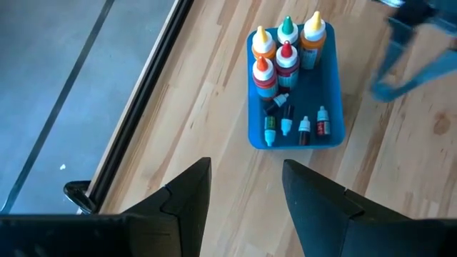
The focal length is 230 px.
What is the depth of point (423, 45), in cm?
35.5
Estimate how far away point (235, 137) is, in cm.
39.7
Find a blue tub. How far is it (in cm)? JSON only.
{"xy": [316, 92], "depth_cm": 37.8}
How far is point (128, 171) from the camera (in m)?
0.43
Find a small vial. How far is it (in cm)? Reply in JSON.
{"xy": [270, 121], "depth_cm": 37.0}
